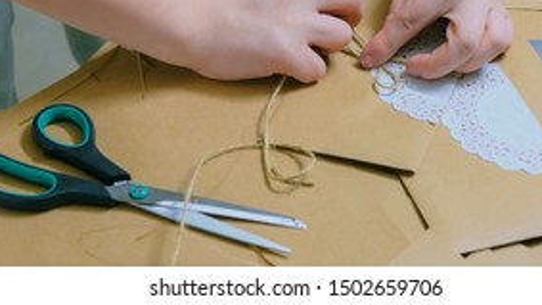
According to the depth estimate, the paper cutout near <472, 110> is 4 ft from the camera.
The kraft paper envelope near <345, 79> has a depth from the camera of 4 ft.
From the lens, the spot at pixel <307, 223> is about 4 ft away.
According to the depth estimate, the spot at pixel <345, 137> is 4 ft from the camera.
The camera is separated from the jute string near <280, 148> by 4 ft.
